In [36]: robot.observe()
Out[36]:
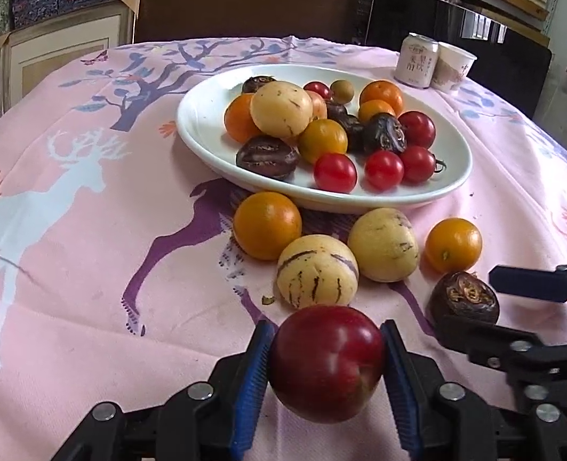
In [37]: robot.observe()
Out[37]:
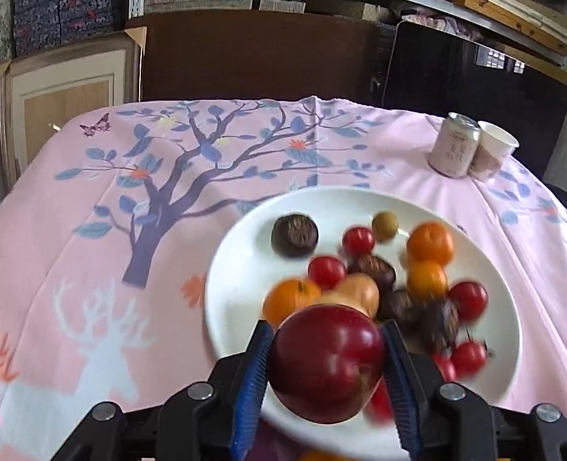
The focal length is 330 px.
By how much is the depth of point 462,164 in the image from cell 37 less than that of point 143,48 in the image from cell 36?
8 cm.
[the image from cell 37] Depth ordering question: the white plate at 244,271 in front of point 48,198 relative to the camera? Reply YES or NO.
YES.
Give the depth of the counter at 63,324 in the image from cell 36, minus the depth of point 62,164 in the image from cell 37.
-25 cm.
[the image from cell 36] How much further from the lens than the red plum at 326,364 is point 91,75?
33 cm.
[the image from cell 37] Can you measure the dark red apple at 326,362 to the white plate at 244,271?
18 cm.
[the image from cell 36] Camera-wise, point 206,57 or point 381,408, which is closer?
Point 381,408.
